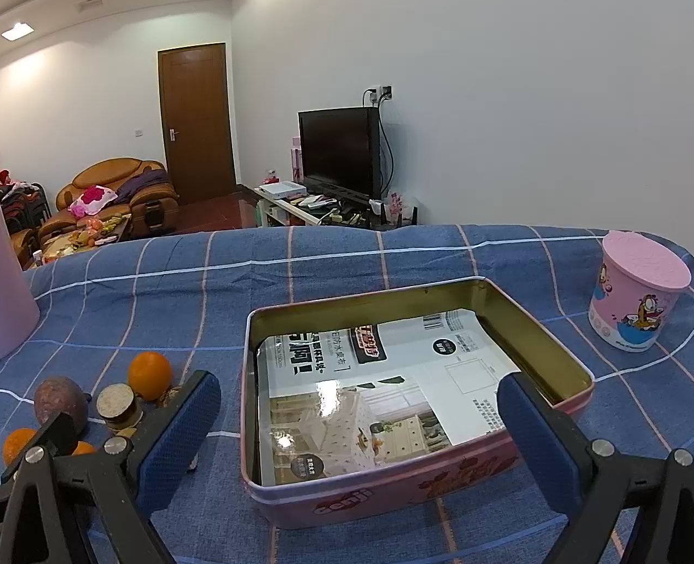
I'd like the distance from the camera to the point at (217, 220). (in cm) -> 323.4 cm.
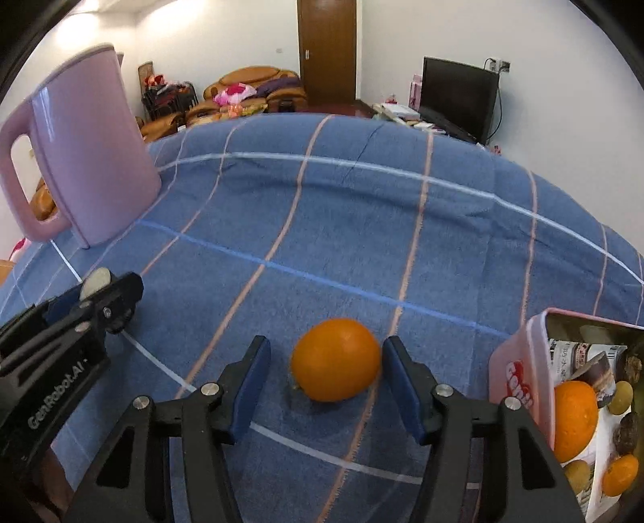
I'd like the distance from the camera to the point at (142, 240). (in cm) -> 18.3 cm.
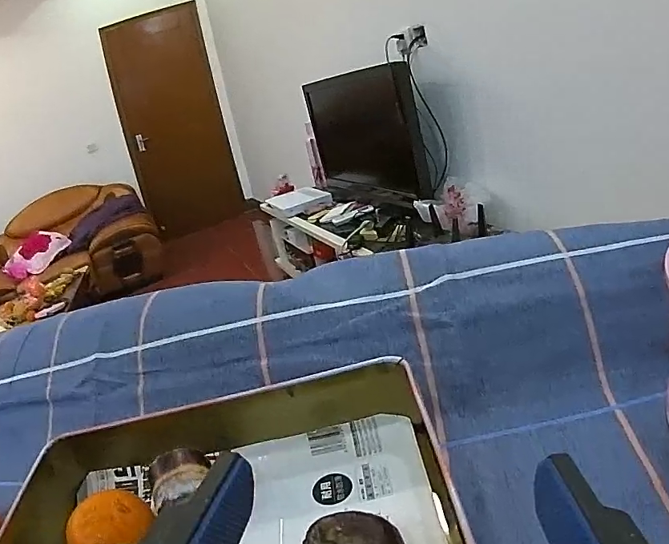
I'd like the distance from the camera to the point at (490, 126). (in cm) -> 131.4 cm.
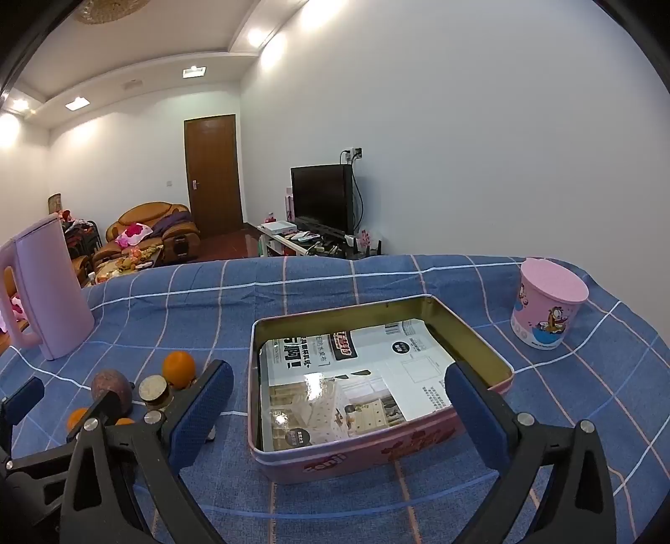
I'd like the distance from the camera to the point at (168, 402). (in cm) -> 17.9 cm.
